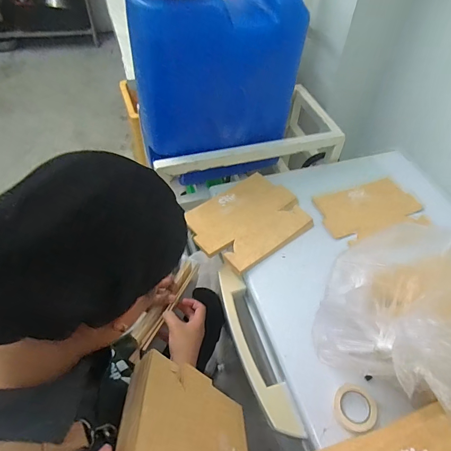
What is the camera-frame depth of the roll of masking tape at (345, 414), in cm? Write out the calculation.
Opposite edges: (354, 385), (354, 434)
True size across the view ≈ 7.1 cm
Size in the image = 434 − 385 = 49 px
Focal length ≈ 350 px
Distance = focal length × true size ÷ size in the image = 350 × 7.1 ÷ 49 = 50.7 cm
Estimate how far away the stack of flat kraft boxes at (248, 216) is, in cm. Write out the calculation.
Opposite edges: (202, 251), (290, 191)
True size across the view ≈ 22.1 cm
Size in the image = √((290 − 202)² + (251 − 191)²) = 107 px
Distance = focal length × true size ÷ size in the image = 350 × 22.1 ÷ 107 = 72.3 cm
